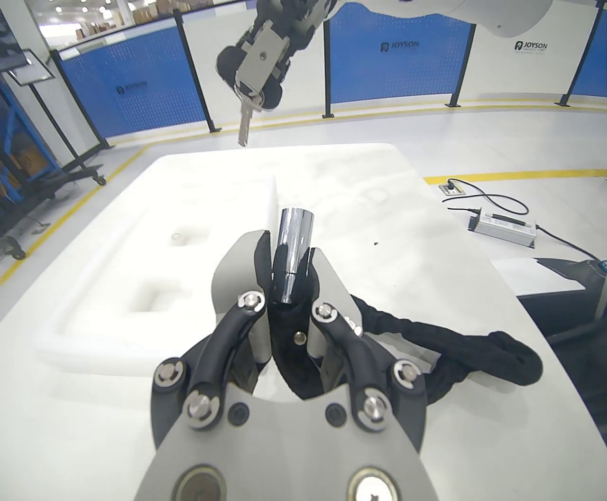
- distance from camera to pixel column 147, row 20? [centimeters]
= 208.2
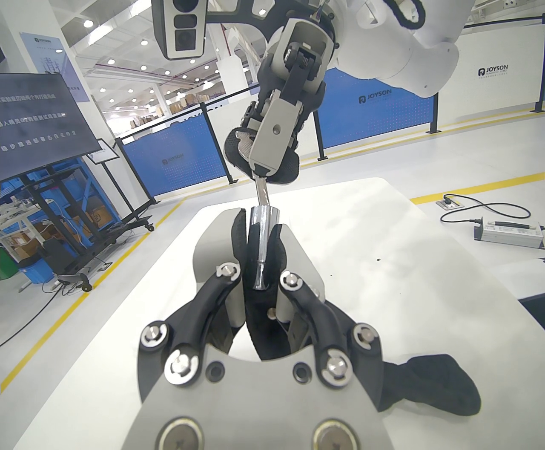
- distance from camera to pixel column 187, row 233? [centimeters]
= 58.4
